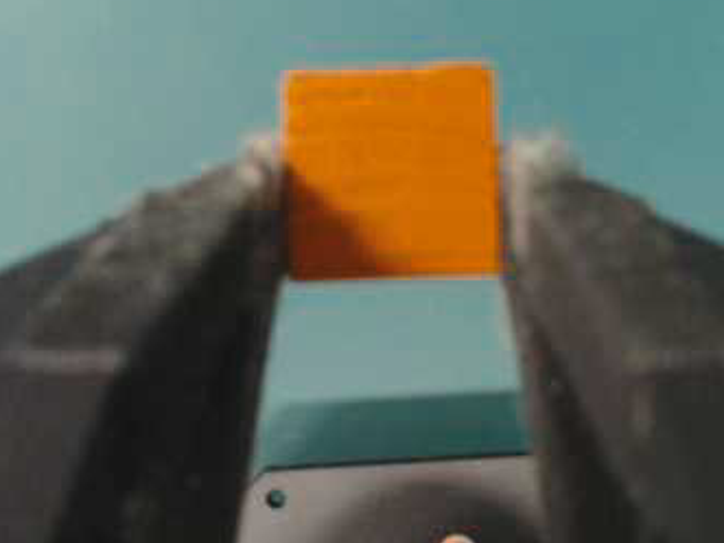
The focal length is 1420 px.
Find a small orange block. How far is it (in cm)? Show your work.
Pixel: (390, 147)
Endpoints: (288, 175), (496, 167)
Size in pixels = √((496 − 288)² + (175 − 167)²) = 208 px
Real size ≈ 2.3 cm
Distance = focal length × real size ÷ size in pixels = 1420 × 2.3 ÷ 208 = 15.7 cm
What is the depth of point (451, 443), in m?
0.371
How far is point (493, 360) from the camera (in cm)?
37.3
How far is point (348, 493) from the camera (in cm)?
35.6
